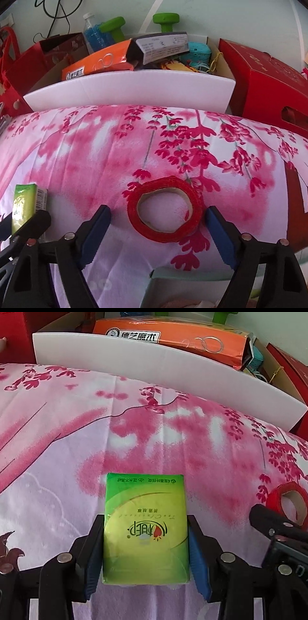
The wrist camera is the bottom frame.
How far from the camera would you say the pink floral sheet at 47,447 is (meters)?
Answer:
0.146 m.
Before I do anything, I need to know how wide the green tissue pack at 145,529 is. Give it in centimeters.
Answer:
4.4 cm.
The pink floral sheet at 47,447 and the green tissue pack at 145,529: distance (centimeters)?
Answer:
10.2 cm.
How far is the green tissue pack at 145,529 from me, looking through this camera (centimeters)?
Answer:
10.0 cm.
